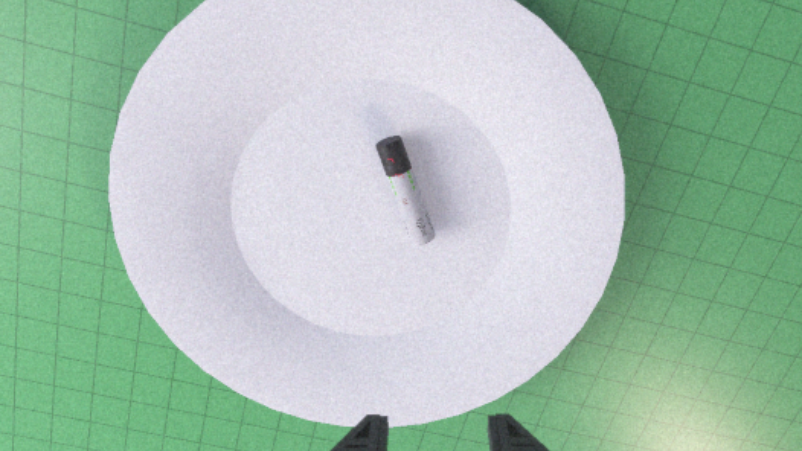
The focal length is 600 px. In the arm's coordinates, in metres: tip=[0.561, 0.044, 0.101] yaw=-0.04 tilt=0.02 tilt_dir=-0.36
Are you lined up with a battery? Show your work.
Battery: at (406, 189)
Spot straight below the gripper: (428, 236)
Gap right in the image: about -0.008 m
Gap up in the image: about 0.026 m
Image right, in the arm's axes = (cos(yaw), sin(yaw)) = (cos(-0.04), sin(-0.04)) = (0.999, -0.040)
Image up, in the arm's axes = (-sin(yaw), cos(yaw)) = (0.040, 0.999)
Move = gap right * image right + gap up * image up = -0.008 * (0.999, -0.040) + 0.026 * (0.040, 0.999) = (-0.007, 0.026) m
Target = tip + move = (0.561, 0.044) + (-0.007, 0.026) = (0.554, 0.070) m
Length of the move = sqrt((-0.007)^2 + 0.026^2) = 0.027 m
Lined up (within 0.02 m)? 0.027 >= 0.02, so no
